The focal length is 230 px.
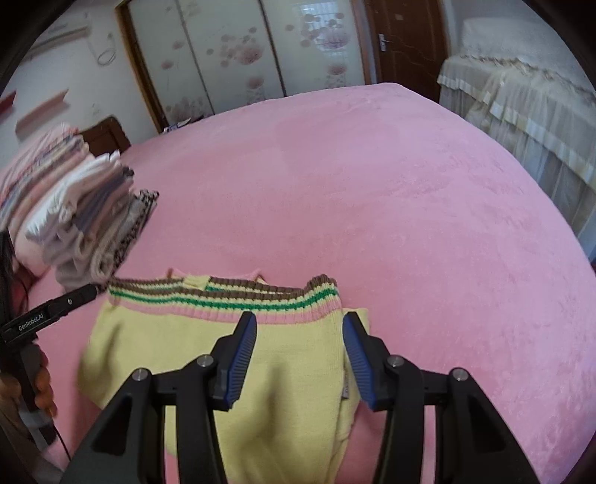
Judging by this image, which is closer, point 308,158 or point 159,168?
point 308,158

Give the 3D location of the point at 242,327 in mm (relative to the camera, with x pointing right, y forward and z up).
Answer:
(-28, 106, -34)

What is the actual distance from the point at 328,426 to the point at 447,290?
165 millimetres

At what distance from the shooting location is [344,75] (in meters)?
1.445

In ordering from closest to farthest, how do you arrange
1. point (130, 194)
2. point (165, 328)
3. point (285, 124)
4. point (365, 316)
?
1. point (365, 316)
2. point (165, 328)
3. point (130, 194)
4. point (285, 124)

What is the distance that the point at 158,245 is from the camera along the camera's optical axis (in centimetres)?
35.4

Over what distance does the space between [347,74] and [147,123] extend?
6.541 feet

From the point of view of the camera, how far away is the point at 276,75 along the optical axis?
4.912 feet

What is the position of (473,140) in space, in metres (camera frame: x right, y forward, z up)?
(0.417, 0.371, 0.283)

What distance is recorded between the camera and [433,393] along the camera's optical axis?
6.2cm

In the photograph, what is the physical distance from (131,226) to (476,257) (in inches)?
23.38

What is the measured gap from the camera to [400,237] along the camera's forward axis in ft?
0.799

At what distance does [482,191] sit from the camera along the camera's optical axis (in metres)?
0.262

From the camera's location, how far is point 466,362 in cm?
14.1

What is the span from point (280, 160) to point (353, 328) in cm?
41.8

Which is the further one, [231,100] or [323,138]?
[231,100]

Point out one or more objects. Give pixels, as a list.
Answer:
- frilled cover (529,97)

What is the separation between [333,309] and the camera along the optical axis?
18.1 centimetres
